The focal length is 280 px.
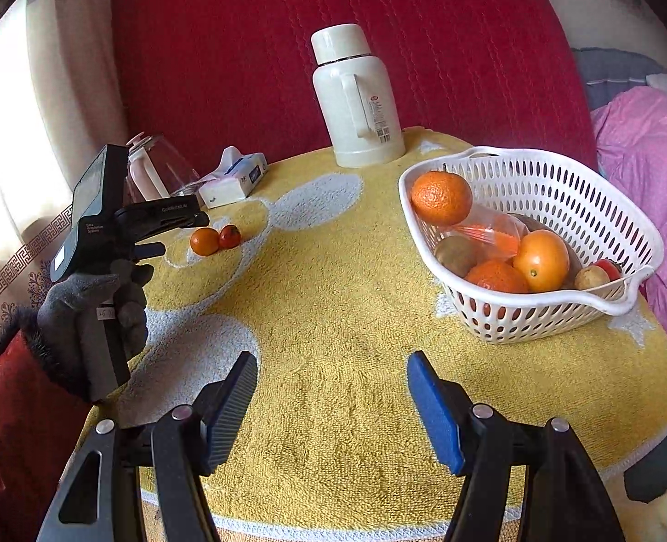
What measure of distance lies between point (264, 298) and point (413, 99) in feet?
2.59

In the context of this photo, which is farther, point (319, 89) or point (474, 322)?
point (319, 89)

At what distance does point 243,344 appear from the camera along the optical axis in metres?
0.21

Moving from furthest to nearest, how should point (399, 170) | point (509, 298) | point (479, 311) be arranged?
point (399, 170), point (479, 311), point (509, 298)

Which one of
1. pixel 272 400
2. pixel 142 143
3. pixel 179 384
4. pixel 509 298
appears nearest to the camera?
pixel 509 298

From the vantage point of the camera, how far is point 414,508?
0.09m

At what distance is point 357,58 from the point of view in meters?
0.34

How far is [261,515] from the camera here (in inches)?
3.95

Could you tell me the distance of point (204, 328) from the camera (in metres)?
0.24

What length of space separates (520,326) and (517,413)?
0.05 m

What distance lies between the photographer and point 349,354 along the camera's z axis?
17.4cm

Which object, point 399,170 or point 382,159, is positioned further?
point 382,159

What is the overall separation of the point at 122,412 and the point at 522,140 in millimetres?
1100

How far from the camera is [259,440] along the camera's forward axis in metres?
0.14

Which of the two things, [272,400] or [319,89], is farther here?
[319,89]

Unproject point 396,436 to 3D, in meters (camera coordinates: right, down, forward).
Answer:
(0.033, 0.086, 0.127)

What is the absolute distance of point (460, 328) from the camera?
0.17 metres

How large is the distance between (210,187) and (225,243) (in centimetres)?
19.7

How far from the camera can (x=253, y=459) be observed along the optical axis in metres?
0.13

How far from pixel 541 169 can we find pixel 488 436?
0.23 metres

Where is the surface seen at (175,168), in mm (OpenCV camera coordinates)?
(-313, -207, 475)

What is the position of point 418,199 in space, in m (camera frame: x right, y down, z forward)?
(0.052, -0.044, 0.164)

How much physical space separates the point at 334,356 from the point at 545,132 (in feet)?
3.28
